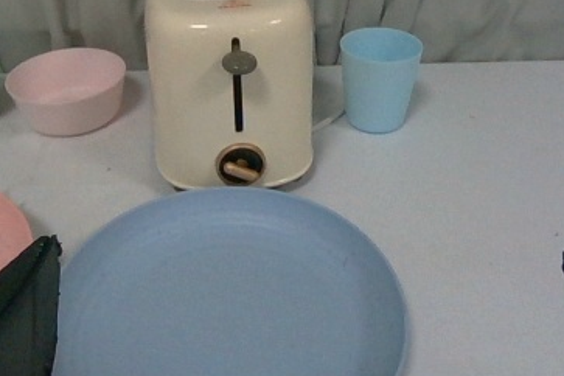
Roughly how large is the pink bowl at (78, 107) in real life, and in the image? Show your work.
True span ≈ 11.0 cm
Edge pixels: (8, 92), (121, 92)
Span in the image = 121 - 8 = 113 px
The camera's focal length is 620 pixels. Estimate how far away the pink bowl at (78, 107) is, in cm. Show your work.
Distance = focal length × true span / span in the image = 620 × 11.0 / 113 = 60.4 cm
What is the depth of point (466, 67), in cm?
70.4
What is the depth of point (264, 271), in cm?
43.8
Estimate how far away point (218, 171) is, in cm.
48.5
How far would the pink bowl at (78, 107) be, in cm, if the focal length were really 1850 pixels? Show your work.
Distance = focal length × true span / span in the image = 1850 × 11.0 / 113 = 180.1 cm
